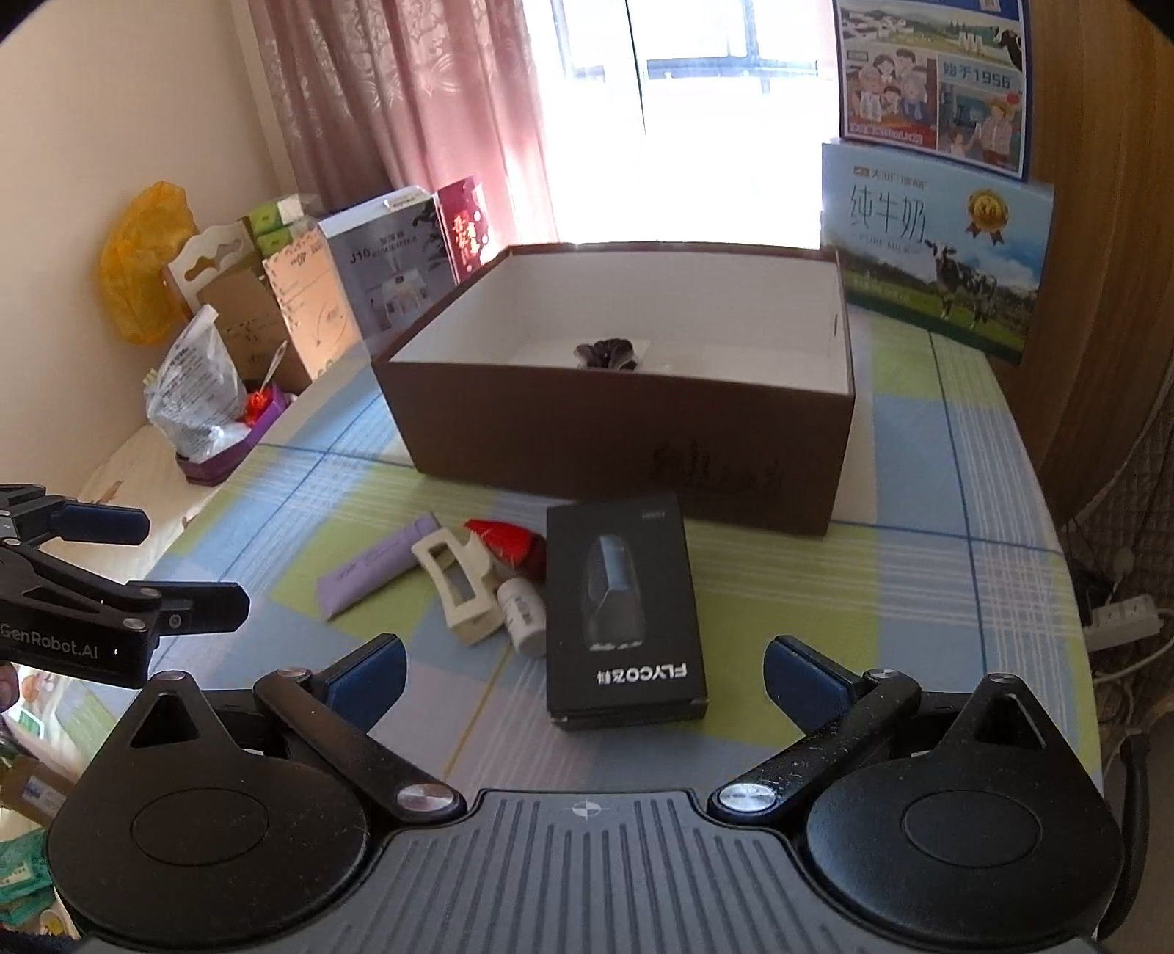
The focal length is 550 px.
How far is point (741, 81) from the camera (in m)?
1.243
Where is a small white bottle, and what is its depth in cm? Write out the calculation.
Pixel: (523, 613)
Opposite edges: (513, 577), (537, 658)
Size in the image = √((537 − 513)² + (658 − 577)²) = 84 px
True size ≈ 5.4 cm
Depth = focal length × true size ÷ size in the image = 550 × 5.4 ÷ 84 = 35.4 cm
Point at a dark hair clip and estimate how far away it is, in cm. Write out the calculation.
Pixel: (607, 353)
Opposite edges: (572, 352), (637, 355)
Size in the image = √((637 − 572)² + (355 − 352)²) = 65 px
True size ≈ 6.1 cm
Depth = focal length × true size ÷ size in the image = 550 × 6.1 ÷ 65 = 51.6 cm
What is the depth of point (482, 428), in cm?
40.1
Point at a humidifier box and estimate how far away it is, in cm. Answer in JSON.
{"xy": [389, 272], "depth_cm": 57.8}
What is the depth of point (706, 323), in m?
0.533
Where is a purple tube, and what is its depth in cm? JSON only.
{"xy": [378, 577], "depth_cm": 37.9}
